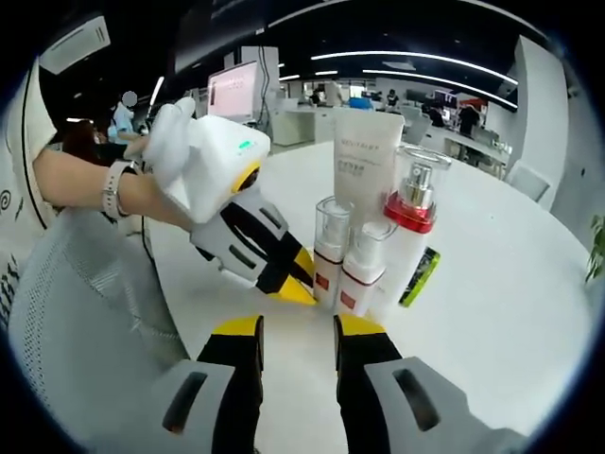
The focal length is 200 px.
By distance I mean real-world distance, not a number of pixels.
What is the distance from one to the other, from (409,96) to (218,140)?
213.81 inches

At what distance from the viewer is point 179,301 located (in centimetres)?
21.0

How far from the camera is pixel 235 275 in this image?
0.151 metres

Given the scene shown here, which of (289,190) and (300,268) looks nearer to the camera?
(300,268)

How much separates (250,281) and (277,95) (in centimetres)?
426.8

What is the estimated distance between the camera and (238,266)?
0.502 feet

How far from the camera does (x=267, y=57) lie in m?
3.212

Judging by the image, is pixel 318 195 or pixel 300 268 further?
pixel 318 195

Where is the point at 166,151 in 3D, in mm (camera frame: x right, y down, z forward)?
(-73, -42, 87)

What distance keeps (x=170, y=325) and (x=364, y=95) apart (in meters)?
5.703

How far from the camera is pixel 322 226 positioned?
0.147 m

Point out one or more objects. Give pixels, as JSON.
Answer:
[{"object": "white tabletop", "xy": [492, 312]}, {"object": "red band", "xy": [412, 213]}]

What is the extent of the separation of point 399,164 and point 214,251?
149 mm

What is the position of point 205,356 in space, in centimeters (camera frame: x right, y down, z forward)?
(-3.8, 5.2, 6.2)

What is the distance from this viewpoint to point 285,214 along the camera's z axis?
0.363 m

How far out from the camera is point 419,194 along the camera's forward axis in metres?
0.112

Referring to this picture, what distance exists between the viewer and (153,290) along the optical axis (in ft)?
0.737

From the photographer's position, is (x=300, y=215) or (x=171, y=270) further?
(x=300, y=215)
